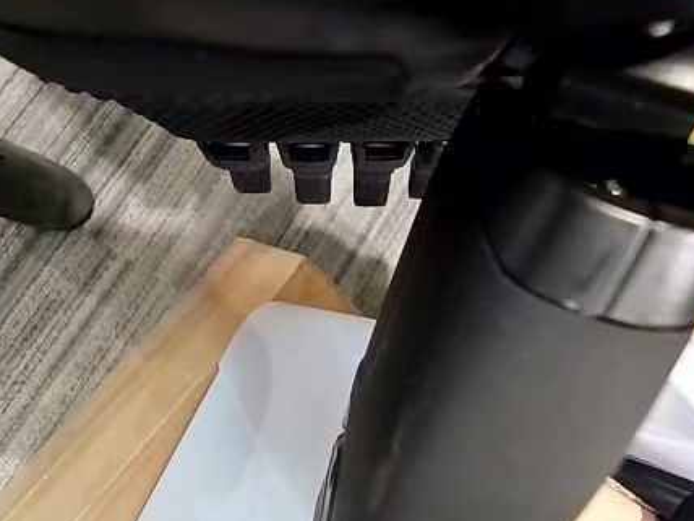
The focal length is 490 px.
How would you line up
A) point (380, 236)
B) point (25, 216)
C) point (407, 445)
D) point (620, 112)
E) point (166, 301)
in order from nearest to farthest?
1. point (620, 112)
2. point (407, 445)
3. point (25, 216)
4. point (166, 301)
5. point (380, 236)

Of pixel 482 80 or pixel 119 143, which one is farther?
pixel 119 143

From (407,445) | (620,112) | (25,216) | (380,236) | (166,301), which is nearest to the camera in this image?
(620,112)

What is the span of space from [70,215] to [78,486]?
248 millimetres

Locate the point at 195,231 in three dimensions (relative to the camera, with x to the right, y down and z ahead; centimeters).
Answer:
(-16.9, -3.3, 54.9)

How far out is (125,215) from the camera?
1.705ft

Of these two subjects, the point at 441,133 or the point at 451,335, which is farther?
the point at 441,133

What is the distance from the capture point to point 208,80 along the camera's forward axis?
61mm

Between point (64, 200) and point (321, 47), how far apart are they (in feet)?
1.673

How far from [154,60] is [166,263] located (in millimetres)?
516

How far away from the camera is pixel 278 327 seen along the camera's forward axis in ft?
1.223

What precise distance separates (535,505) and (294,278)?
0.363m

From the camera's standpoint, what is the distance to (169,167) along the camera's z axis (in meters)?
0.530

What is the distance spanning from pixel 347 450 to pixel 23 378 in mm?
533

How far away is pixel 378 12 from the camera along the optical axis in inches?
1.89

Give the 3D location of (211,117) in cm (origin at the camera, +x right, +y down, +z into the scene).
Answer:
(-2.5, -2.6, 8.9)

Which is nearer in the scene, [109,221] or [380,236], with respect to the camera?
[109,221]

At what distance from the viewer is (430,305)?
6.7 centimetres

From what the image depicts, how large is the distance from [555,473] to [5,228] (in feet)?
1.795

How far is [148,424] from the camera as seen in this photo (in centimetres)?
41.4

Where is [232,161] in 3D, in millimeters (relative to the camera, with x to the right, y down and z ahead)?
(-35, -31, 151)

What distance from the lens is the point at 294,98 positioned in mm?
66

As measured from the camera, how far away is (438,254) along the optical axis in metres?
0.065
